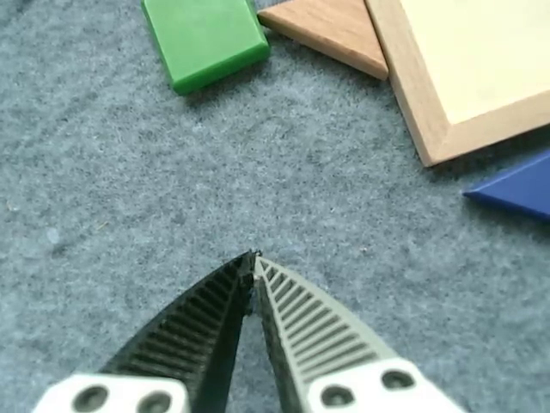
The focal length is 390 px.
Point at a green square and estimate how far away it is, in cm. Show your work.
Pixel: (209, 39)
Opposite edges: (159, 49), (255, 13)
Size in pixels = √((255 − 159)² + (49 − 13)²) = 103 px
Real size ≈ 3.4 cm
Depth = focal length × real size ÷ size in pixels = 390 × 3.4 ÷ 103 = 12.9 cm
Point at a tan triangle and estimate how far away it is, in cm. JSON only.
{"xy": [337, 27], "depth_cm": 12.6}
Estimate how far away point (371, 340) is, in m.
0.087
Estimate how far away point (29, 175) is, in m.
0.145
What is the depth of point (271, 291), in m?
0.108
